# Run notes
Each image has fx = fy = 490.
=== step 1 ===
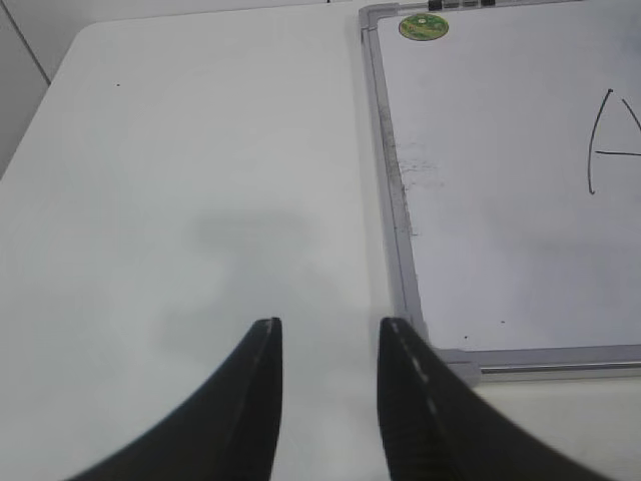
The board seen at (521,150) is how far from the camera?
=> 16.8 inches
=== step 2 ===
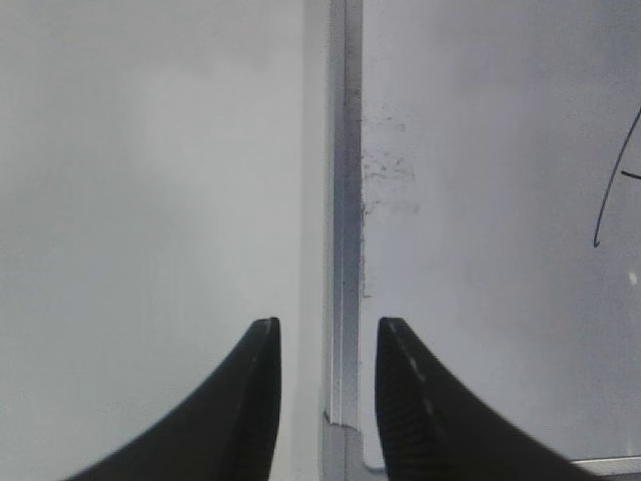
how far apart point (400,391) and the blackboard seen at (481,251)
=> 8.5 inches
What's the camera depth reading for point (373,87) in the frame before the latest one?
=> 19.9 inches
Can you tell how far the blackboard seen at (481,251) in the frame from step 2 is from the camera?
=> 11.5 inches
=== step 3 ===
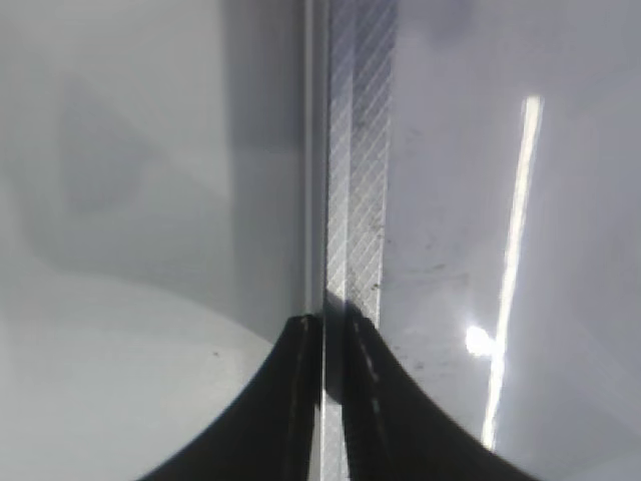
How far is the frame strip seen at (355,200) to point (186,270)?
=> 1.7 inches
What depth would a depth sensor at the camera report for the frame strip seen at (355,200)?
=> 4.4 inches
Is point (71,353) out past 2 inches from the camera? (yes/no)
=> yes
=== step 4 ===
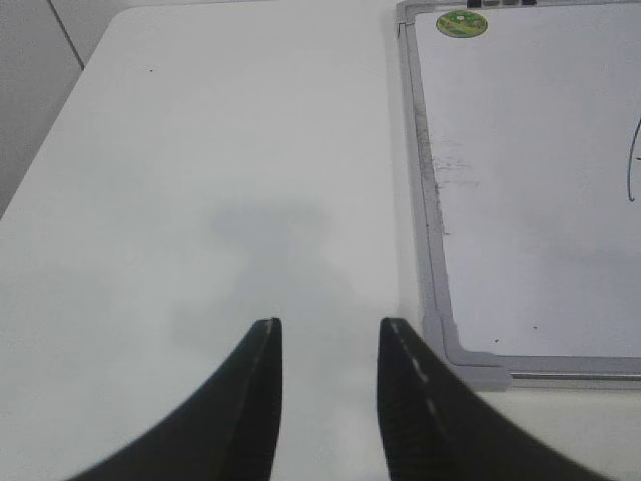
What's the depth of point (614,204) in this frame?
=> 15.0 inches
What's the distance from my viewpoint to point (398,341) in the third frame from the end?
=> 4.0 inches
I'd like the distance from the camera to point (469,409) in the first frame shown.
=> 3.1 inches
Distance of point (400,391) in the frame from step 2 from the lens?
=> 3.7 inches
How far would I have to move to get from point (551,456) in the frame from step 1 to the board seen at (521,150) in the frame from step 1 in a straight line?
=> 15.7 inches
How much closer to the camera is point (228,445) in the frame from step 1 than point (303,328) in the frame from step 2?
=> 8.5 inches
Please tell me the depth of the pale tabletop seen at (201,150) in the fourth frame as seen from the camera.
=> 18.5 inches
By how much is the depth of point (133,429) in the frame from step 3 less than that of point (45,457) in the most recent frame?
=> 7.1 inches
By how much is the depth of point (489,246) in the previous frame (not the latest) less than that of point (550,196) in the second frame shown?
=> 6.8 inches
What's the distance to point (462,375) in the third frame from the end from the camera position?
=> 11.3 inches
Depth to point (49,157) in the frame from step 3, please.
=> 3.8 inches
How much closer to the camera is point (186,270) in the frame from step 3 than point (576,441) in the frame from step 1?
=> 6.9 inches
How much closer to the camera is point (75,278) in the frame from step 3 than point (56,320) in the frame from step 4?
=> 10.1 inches
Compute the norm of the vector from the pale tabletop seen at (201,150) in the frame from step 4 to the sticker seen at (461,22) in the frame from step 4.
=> 12.7 inches
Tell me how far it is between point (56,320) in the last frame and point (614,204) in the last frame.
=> 16.8 inches
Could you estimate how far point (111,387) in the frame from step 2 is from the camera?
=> 10.5 inches
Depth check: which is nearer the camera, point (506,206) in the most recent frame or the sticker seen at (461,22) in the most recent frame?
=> point (506,206) in the most recent frame
